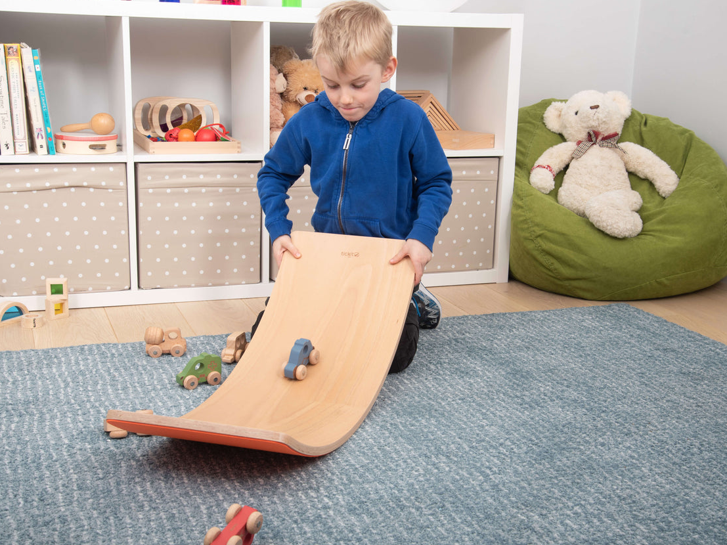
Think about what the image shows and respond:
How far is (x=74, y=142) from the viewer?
5.44 feet

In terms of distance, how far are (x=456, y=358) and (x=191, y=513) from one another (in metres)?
0.70

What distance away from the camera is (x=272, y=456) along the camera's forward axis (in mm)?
1031

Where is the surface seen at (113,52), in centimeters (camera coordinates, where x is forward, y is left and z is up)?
(176, 60, 53)

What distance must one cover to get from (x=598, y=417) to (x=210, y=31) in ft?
4.73

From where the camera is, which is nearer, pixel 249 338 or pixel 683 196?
pixel 249 338

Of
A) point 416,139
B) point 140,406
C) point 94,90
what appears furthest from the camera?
point 94,90

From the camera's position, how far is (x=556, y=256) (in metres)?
1.86

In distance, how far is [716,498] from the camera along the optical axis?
960mm

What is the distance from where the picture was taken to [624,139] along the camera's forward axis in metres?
2.14

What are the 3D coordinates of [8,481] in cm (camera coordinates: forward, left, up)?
(95, 46, -27)

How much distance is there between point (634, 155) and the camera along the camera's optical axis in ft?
6.78

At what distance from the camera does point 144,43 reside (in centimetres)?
195

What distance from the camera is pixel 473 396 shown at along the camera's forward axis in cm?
126

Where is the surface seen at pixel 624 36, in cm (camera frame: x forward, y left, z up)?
(241, -86, 78)

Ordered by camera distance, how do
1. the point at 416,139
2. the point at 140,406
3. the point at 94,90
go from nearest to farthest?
the point at 140,406, the point at 416,139, the point at 94,90

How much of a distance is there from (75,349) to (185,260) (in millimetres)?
417

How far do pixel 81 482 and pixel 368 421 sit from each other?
43cm

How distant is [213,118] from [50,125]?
1.27 ft

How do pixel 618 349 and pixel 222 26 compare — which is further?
pixel 222 26

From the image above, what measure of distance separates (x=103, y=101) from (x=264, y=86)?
0.50m

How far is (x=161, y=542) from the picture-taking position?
83cm

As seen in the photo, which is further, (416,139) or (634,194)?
(634,194)
